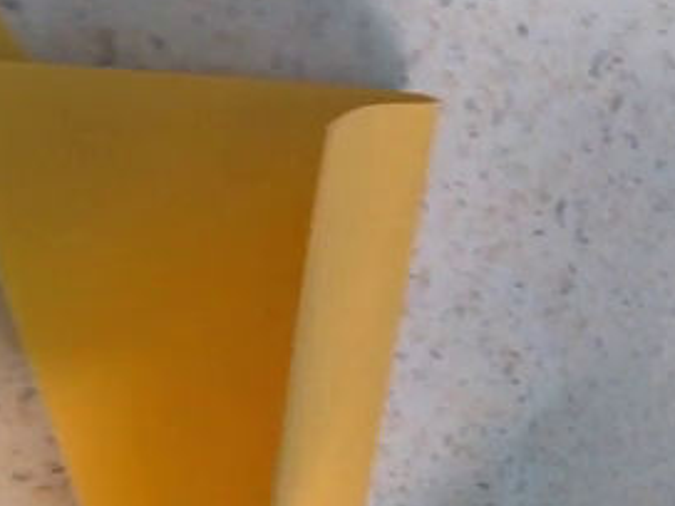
Question: how far past the paper @ (174, 286) is the spot at pixel (433, 179), depth-wise
Answer in a sentence.
Answer: My estimate is 6.5 cm.

Question: The spot at pixel (495, 405) and the spot at pixel (68, 209): which one is nearer to the camera? Tell me briefly.
Answer: Closer: the spot at pixel (68, 209)

Question: Assess if the spot at pixel (299, 182) is at a larger distance from the camera than the spot at pixel (477, 122). Answer yes or no.
Answer: no

Question: Compute the norm of the vector from the paper @ (174, 286) to the spot at pixel (68, 209). Tell me briefly.
Answer: Roughly 1.6 cm.

Question: What's the depth to the spot at pixel (53, 209)? Tell me briefly.
Answer: About 10.8 cm from the camera.

Question: Are the camera and the spot at pixel (207, 452) less than 20 cm apart? Answer yes or no.
Answer: yes

